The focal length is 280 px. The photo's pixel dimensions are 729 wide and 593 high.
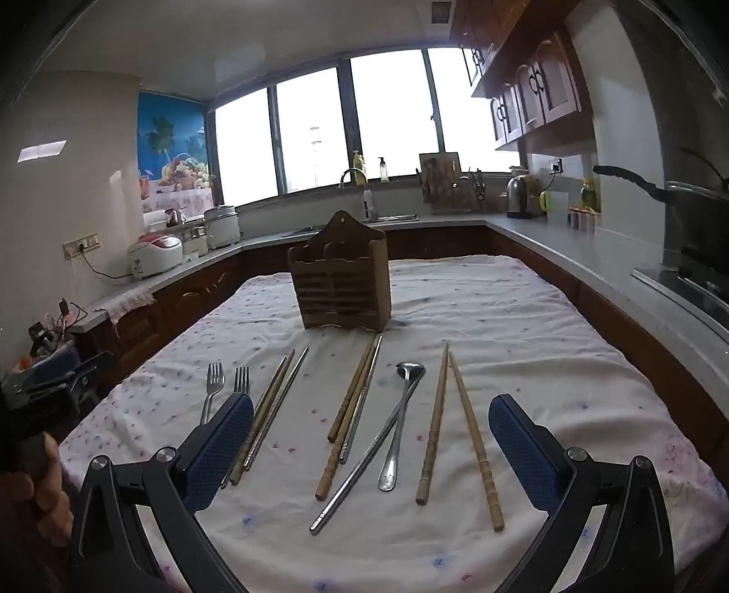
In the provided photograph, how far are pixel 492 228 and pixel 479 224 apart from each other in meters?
0.151

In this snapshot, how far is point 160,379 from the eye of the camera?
355 millimetres

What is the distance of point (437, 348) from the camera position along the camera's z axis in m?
0.364

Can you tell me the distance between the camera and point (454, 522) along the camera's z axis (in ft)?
0.479

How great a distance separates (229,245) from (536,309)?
1.901 meters

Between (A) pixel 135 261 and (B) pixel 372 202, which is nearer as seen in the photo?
(A) pixel 135 261

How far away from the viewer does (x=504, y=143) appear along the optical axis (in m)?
1.412

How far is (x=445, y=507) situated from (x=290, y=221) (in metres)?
2.198

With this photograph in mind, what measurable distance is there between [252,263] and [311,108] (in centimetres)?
140.0

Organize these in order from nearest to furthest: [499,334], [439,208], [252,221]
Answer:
[499,334] < [439,208] < [252,221]

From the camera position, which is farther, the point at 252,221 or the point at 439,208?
the point at 252,221

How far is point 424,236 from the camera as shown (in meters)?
1.404

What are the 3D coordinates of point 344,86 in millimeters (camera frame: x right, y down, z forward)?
(-199, -1797, 1689)

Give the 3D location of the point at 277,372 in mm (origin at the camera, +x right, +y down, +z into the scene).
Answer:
(-123, 79, 354)

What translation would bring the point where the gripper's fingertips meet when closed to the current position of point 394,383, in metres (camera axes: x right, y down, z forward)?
(0.027, 0.043, 0.180)

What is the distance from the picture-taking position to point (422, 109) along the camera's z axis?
170.5 centimetres

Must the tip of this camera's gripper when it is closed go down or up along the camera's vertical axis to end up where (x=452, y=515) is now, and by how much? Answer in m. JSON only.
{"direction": "down", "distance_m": 0.104}

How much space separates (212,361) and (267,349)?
98 millimetres

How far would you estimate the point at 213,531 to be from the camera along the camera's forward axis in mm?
142

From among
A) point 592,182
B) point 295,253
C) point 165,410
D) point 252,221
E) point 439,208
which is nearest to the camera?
point 165,410

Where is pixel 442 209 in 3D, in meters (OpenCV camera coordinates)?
(0.468, -0.662, 1.676)

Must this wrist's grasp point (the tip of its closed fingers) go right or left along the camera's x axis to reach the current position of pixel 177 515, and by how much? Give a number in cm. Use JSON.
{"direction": "left", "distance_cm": 4.2}

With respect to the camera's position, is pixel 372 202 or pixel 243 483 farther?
pixel 372 202

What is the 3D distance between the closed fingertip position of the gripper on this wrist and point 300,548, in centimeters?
13.4

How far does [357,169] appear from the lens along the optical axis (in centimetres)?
173.7

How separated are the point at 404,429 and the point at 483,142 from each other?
86.63 inches

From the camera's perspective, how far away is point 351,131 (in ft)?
6.037
